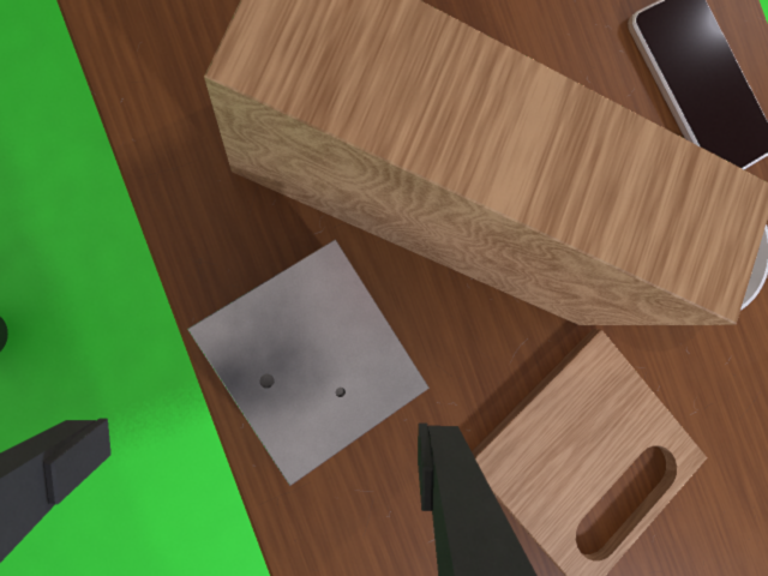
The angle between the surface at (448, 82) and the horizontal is 0 deg.
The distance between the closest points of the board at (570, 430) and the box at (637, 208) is 10 mm.
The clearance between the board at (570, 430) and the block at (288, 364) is 65 mm.
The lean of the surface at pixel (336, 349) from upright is 90 deg.
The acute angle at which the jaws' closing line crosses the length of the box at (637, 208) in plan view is 21 deg.
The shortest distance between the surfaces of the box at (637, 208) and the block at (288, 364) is 22 mm.
